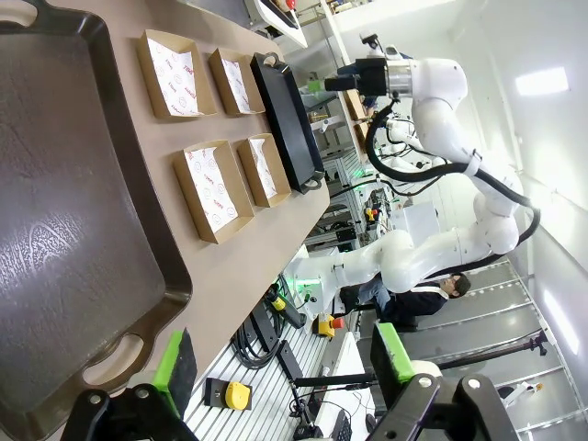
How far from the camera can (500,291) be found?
151.12 inches

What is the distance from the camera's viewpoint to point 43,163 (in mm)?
254

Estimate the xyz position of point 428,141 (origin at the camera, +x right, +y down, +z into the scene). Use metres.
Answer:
(0.281, -0.172, 0.637)

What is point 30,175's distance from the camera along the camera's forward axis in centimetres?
23.8

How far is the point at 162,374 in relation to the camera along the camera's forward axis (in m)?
0.095

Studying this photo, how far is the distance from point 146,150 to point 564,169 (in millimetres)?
3379

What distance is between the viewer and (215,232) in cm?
50.6

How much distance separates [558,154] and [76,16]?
11.546ft

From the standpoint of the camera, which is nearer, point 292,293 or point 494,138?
point 292,293

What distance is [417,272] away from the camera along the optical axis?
90.4cm

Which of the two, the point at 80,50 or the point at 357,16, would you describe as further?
the point at 357,16

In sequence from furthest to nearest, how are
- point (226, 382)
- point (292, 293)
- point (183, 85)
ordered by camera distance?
point (292, 293) → point (226, 382) → point (183, 85)

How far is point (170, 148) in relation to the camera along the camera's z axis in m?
0.446

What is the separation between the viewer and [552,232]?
280.2cm

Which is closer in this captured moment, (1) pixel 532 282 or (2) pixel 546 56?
(2) pixel 546 56

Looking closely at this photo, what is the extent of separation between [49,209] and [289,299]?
0.804 metres

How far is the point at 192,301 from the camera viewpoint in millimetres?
423

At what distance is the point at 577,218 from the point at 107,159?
3.416 metres

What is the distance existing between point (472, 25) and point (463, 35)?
0.333m

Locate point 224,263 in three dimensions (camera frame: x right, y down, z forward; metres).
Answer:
(-0.107, 0.060, 0.511)

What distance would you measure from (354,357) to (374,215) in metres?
1.682

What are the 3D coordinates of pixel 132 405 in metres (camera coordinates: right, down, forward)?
(-0.048, 0.054, 0.081)

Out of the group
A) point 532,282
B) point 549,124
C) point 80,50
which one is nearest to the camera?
point 80,50
